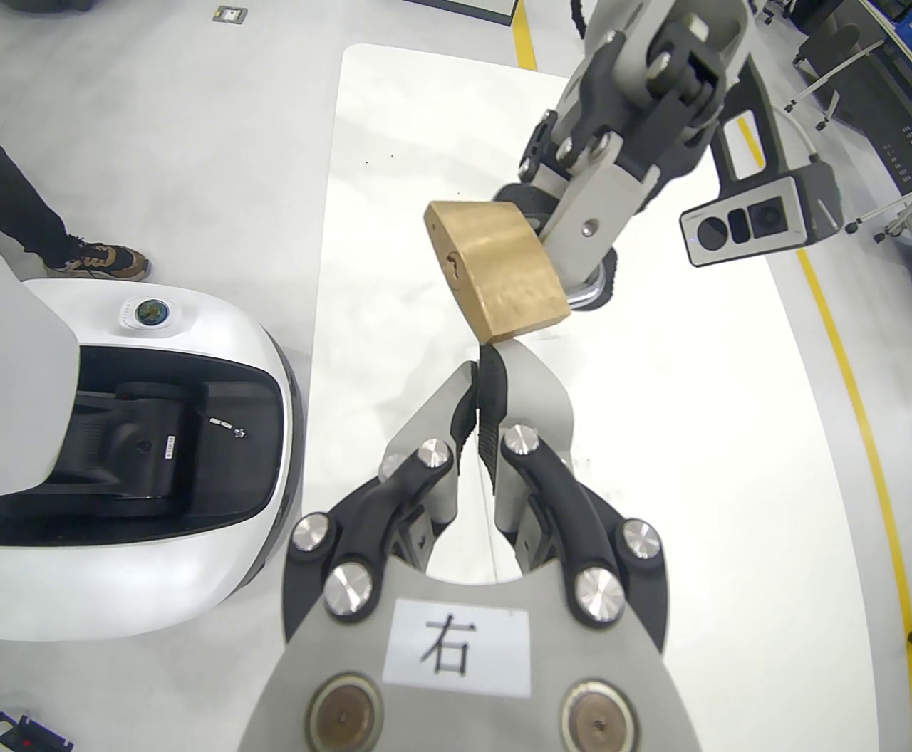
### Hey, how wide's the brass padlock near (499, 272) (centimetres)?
Looks like 3.3 centimetres.

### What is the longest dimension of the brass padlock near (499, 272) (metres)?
Around 0.047 metres long.

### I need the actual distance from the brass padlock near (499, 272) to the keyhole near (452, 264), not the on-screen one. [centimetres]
1.6 centimetres

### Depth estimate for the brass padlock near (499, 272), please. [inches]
Approximately 4.2 inches.

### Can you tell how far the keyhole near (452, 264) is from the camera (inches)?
Roughly 4.4 inches from the viewpoint.

